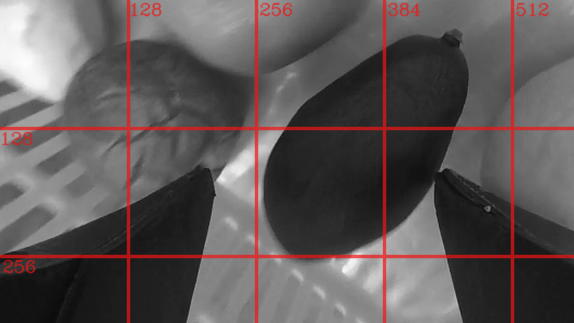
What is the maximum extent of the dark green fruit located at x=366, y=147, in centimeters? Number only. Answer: 8.4
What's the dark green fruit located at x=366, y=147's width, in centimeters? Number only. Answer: 5.2
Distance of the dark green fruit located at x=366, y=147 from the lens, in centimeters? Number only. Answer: 13.5
